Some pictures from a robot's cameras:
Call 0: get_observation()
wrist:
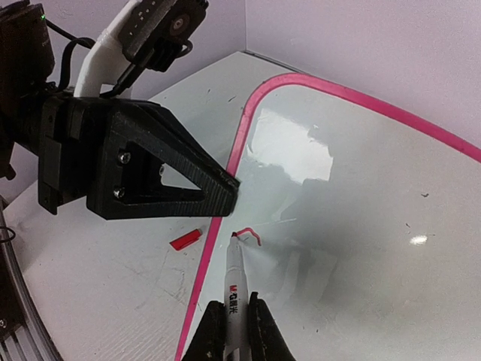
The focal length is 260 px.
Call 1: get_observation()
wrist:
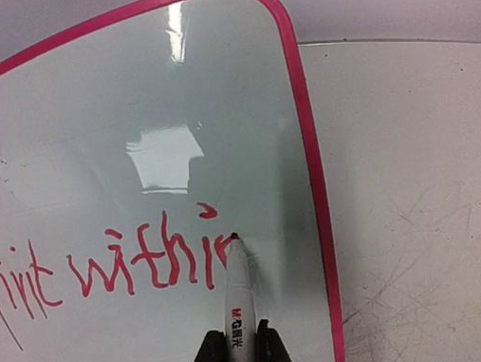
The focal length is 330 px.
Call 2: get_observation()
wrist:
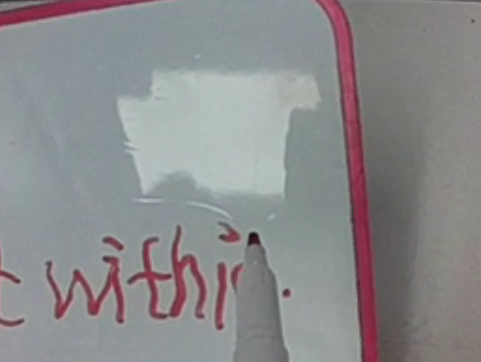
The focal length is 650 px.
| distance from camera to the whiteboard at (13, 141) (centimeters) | 25.3 |
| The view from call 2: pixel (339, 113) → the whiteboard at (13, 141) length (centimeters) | 13.1 |
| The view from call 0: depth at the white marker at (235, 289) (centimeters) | 9.8 |
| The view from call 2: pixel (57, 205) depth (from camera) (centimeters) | 25.5 |
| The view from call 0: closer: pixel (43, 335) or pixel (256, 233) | pixel (256, 233) |
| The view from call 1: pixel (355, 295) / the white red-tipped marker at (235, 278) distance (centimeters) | 19.0 |
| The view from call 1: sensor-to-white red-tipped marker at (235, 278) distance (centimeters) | 11.8 |
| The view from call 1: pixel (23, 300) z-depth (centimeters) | 16.3 |
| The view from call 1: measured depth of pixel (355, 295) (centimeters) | 26.4 |
